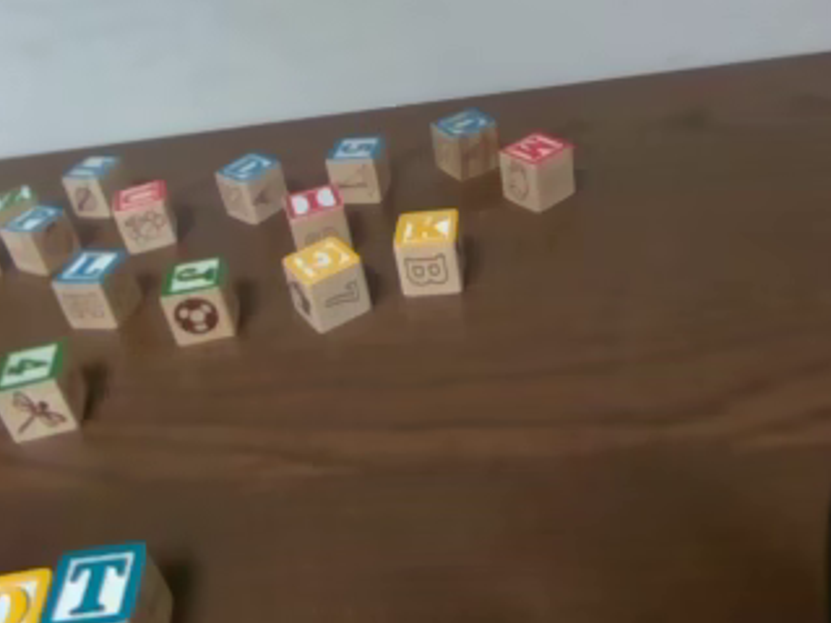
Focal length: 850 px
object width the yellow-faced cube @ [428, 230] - 0.031 m
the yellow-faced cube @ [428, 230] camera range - 0.413 m
